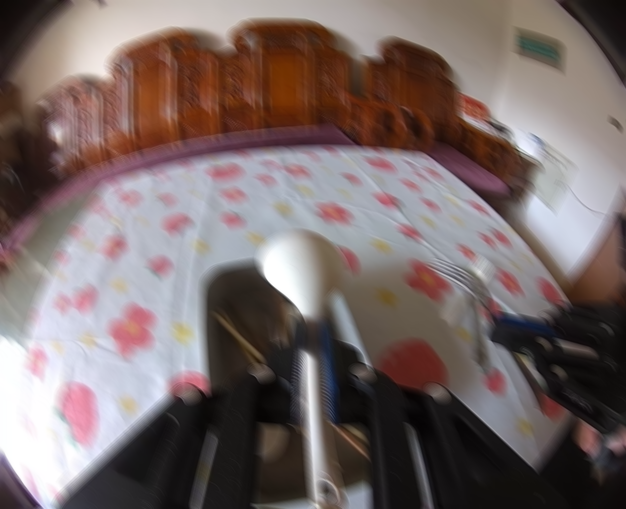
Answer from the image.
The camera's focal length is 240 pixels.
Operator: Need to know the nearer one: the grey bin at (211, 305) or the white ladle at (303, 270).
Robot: The white ladle.
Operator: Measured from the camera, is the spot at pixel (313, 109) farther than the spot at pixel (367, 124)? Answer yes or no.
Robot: Yes.
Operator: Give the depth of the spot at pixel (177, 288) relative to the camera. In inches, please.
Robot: 10.4 in.
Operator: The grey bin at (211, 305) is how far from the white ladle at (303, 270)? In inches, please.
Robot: 5.1 in.
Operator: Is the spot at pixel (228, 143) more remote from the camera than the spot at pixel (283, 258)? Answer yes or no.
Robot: Yes.
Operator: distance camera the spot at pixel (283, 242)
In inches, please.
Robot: 5.5 in.
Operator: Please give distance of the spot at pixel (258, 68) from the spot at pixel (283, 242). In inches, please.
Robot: 48.3 in.
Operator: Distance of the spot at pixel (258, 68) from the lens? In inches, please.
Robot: 34.1 in.
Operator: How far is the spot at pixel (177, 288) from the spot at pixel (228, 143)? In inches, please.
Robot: 35.3 in.
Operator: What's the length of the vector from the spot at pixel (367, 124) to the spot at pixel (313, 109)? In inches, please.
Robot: 13.5 in.
